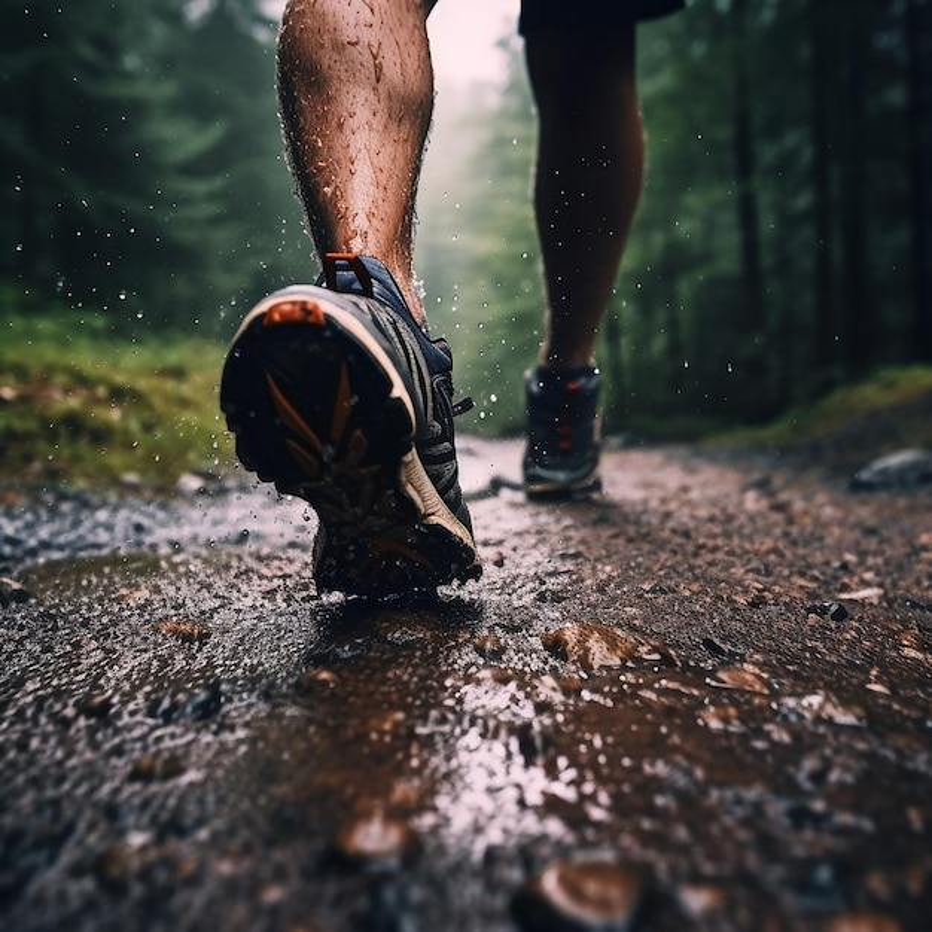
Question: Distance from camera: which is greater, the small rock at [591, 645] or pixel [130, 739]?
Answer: The small rock at [591, 645]

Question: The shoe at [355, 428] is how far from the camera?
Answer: 551 mm

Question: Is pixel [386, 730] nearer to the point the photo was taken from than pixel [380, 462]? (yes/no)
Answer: Yes

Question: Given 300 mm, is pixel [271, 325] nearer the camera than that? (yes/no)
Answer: No

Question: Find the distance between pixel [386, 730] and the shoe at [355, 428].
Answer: 201 mm

